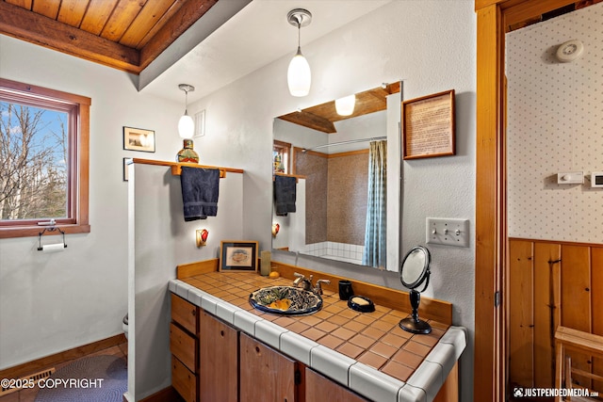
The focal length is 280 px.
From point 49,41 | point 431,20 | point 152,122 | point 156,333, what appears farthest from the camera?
point 152,122

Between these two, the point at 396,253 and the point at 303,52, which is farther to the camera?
the point at 303,52

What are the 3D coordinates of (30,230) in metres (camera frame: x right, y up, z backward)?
(-2.02, -0.22, -2.08)

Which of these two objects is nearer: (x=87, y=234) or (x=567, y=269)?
(x=567, y=269)

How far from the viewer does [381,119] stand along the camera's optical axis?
143 cm

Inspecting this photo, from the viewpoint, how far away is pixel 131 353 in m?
1.75

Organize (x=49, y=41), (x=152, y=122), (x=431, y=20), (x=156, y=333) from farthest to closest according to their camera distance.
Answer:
1. (x=152, y=122)
2. (x=49, y=41)
3. (x=156, y=333)
4. (x=431, y=20)

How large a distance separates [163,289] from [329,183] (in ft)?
4.15

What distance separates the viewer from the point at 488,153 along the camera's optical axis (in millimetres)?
1105

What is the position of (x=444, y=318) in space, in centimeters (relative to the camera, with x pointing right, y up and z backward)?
(61, -50, -120)

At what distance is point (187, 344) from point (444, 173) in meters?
1.67

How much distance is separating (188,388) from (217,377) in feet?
1.20

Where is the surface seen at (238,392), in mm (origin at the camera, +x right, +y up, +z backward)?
(-291, -889, -1299)

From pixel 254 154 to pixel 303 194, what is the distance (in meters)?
0.60

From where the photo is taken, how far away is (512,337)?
6.89ft

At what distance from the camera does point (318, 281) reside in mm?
1531

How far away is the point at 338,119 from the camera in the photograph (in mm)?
1609

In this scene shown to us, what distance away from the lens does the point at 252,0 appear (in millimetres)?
1391

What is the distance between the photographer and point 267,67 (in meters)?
2.06

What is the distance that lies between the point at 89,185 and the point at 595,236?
3.75 meters

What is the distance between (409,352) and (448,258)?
1.51 feet

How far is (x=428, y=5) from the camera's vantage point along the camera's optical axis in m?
1.28

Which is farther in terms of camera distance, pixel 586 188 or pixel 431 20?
pixel 586 188
